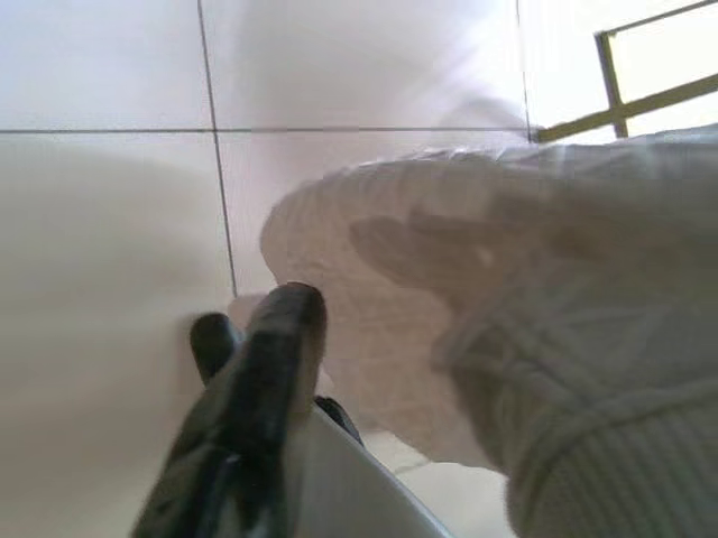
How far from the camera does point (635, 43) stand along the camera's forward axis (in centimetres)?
85.8

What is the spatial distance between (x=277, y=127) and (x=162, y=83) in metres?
0.156

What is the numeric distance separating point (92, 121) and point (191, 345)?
0.305 metres

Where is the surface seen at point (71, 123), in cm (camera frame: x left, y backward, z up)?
(35.0, -53.7, 17.8)

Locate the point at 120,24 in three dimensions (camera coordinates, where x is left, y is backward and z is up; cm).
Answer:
(30.3, -55.7, 31.0)

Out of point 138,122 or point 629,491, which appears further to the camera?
point 138,122

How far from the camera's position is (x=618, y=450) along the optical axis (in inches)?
3.37

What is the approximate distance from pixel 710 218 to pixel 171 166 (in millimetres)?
601

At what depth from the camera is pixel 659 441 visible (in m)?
0.083

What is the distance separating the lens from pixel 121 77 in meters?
0.558

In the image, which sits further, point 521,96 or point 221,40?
point 521,96

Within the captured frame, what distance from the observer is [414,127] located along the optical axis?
74.3 centimetres

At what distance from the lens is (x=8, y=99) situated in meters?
0.514

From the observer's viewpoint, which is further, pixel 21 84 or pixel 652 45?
pixel 652 45

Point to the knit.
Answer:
(540, 336)

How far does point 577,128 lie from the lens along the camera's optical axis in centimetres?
81.4

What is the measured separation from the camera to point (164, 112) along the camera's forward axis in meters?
0.577

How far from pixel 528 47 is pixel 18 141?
812mm
